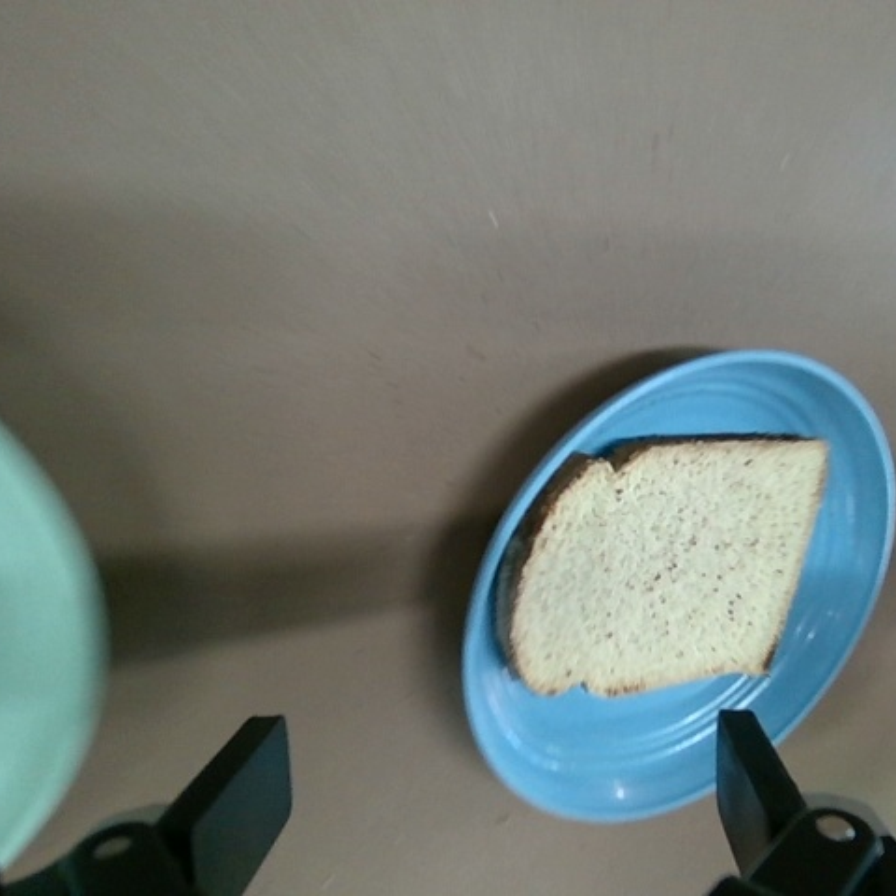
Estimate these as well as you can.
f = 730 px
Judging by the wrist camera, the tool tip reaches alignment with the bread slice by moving up.
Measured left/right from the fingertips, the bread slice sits 4.7 cm to the right.
